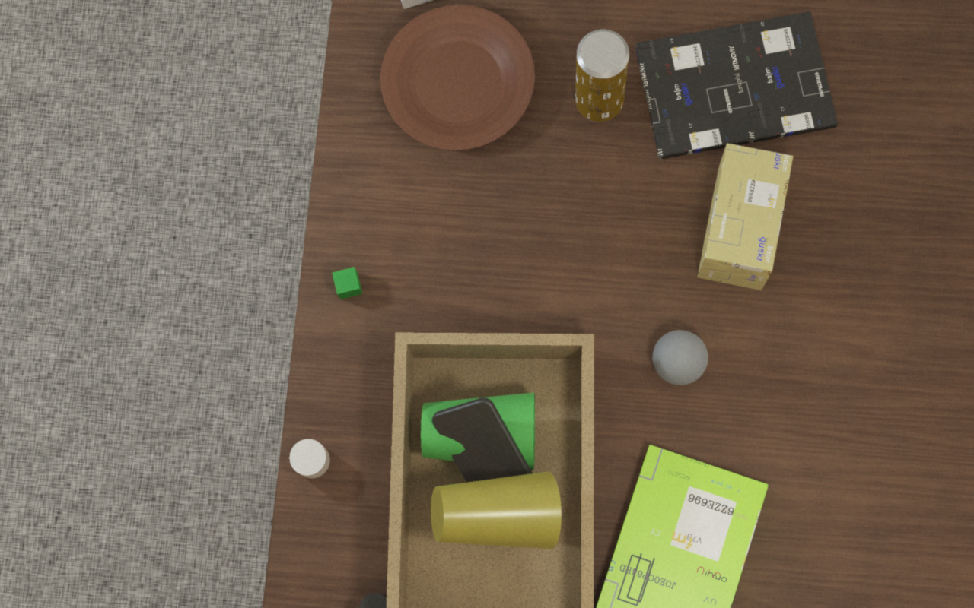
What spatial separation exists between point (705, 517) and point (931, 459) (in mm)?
245

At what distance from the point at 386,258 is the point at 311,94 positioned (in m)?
1.03

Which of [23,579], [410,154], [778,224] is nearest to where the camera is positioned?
[778,224]

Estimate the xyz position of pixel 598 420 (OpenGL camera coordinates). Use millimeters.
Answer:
(116, -122, -1519)

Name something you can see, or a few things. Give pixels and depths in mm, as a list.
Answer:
- cylinder (310, 458): 1497 mm
- can (601, 74): 1466 mm

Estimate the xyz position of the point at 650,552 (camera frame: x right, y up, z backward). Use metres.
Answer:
(0.164, -0.248, -1.456)

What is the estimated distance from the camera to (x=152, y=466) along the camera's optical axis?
7.847ft

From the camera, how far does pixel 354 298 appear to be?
1.56 meters

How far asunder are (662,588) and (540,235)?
394mm

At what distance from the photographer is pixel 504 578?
1484 mm

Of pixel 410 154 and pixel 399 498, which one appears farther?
pixel 410 154

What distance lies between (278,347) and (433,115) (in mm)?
919

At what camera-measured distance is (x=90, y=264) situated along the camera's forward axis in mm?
2476

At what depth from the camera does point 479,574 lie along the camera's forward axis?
4.875ft

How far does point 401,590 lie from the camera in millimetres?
1435

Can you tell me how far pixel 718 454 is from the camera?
4.938 ft

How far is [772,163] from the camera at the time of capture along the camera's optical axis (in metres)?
1.49

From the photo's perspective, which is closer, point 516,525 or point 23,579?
point 516,525
